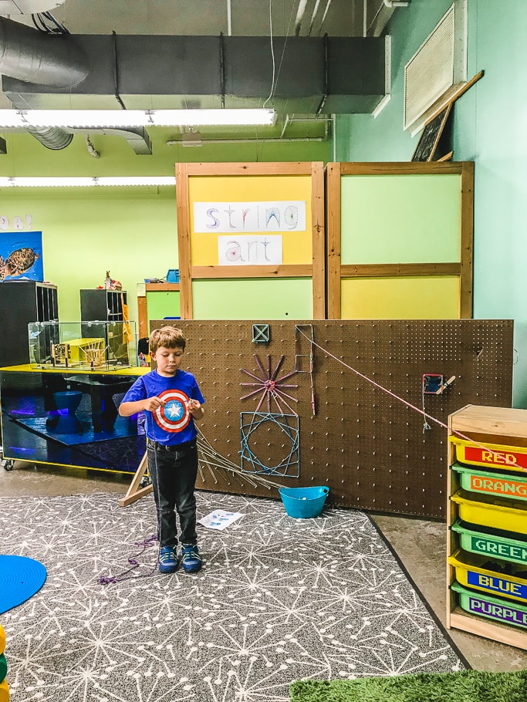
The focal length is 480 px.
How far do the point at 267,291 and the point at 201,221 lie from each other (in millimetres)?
734

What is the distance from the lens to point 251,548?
2.86m

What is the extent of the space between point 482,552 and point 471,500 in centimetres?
21

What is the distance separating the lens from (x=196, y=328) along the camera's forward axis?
370 cm

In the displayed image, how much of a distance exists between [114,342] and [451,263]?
299 cm

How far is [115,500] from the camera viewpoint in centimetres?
371

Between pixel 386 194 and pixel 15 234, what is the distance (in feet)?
26.2

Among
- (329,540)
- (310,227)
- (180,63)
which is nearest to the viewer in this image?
(329,540)

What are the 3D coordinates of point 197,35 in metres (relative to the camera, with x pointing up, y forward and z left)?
(3.92, 5.96, 0.82)

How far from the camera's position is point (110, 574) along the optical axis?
2.61 metres

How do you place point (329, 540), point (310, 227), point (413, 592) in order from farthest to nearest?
point (310, 227) > point (329, 540) > point (413, 592)

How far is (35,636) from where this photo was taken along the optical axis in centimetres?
210

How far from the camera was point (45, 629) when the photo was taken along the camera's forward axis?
2156mm

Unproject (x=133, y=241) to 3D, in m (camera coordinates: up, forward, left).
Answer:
(2.07, 9.12, 2.46)

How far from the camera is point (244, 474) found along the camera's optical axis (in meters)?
3.67

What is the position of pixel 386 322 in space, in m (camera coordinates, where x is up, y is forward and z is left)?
(0.19, 3.29, -0.85)

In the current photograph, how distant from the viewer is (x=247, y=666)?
189 cm

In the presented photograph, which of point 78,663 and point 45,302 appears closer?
point 78,663

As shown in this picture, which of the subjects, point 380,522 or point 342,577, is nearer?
point 342,577

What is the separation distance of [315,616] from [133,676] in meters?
0.82

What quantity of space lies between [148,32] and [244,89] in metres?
1.93

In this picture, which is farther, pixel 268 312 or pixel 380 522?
pixel 268 312

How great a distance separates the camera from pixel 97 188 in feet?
29.8
